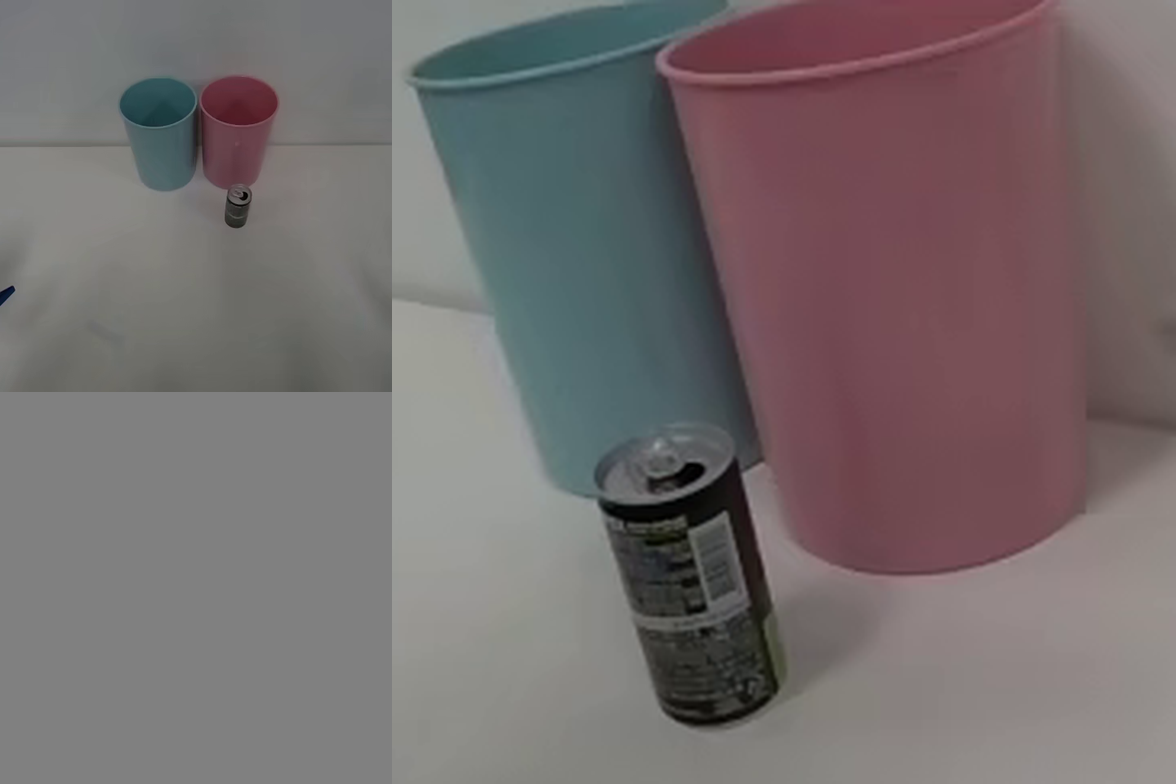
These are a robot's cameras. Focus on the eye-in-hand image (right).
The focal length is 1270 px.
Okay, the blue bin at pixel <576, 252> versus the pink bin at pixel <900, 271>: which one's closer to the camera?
the pink bin

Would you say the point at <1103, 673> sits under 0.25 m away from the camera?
nope

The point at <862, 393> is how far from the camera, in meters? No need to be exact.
0.51 m

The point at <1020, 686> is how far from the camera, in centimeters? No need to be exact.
47 cm

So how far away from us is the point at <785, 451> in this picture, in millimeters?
548 mm

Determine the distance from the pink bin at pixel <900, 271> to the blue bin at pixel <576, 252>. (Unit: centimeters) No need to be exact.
17 cm

